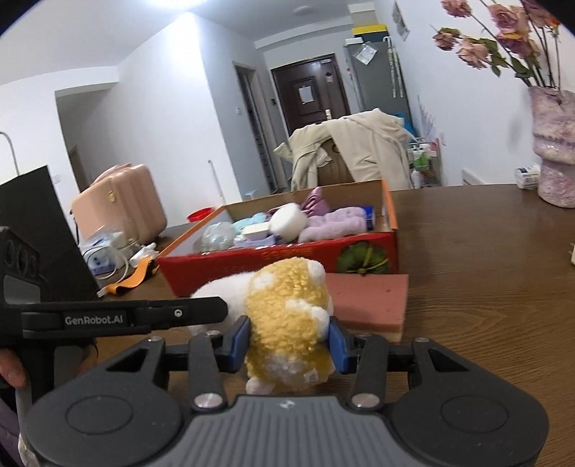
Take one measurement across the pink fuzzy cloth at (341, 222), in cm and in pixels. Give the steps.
Physical size ≈ 9.4 cm
Edges: (302, 230), (365, 218)
Size in pixels = √((365 − 302)² + (230 − 218)²) = 64 px
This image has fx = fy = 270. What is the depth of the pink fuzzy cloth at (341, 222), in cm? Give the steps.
Depth = focal length × physical size / size in pixels = 270 × 9.4 / 64 = 39.7 cm
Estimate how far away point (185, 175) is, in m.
2.911
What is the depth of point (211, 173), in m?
2.826
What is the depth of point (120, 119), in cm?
268.9
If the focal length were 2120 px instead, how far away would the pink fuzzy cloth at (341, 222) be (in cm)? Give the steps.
Depth = focal length × physical size / size in pixels = 2120 × 9.4 / 64 = 311.4 cm
